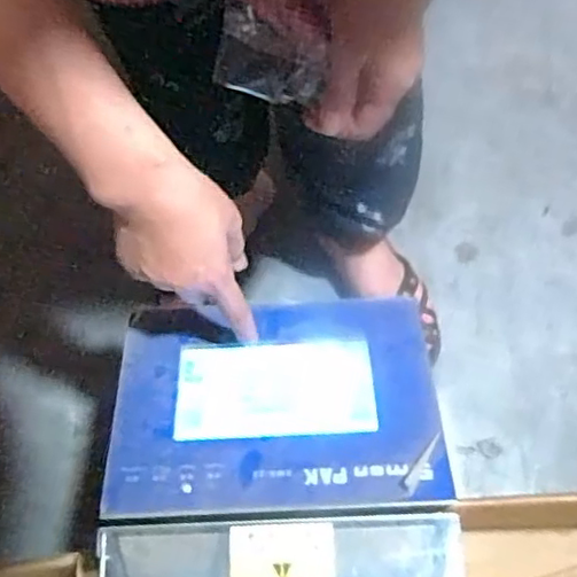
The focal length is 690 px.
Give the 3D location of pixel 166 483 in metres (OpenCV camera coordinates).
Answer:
(-0.088, 0.142, 0.487)

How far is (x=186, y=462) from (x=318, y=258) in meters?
0.47

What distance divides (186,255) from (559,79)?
829 millimetres

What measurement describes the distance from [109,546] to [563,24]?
1038mm

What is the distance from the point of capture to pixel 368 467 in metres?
0.49

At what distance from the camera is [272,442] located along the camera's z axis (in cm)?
51.4

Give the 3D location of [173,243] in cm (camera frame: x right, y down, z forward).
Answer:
(-7.6, -2.9, 45.5)

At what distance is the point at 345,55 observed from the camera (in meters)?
0.47

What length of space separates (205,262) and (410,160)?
39.7 cm

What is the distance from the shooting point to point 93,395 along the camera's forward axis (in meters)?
0.91

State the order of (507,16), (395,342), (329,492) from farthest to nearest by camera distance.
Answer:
(507,16) > (395,342) > (329,492)

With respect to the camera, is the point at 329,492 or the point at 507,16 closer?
the point at 329,492

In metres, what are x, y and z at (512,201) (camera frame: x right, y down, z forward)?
(0.318, -0.122, 0.991)

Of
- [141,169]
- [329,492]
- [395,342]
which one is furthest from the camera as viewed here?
[395,342]

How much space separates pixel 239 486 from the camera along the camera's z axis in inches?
18.96

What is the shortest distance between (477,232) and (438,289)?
0.355 ft

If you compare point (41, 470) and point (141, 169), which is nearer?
point (141, 169)

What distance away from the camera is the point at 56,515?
2.721 ft

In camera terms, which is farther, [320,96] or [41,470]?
[41,470]

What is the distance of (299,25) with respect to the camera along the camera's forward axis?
485 mm

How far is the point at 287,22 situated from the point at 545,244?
60.7 cm

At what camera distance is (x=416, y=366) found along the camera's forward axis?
0.55 metres

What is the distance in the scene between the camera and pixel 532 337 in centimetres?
91.0
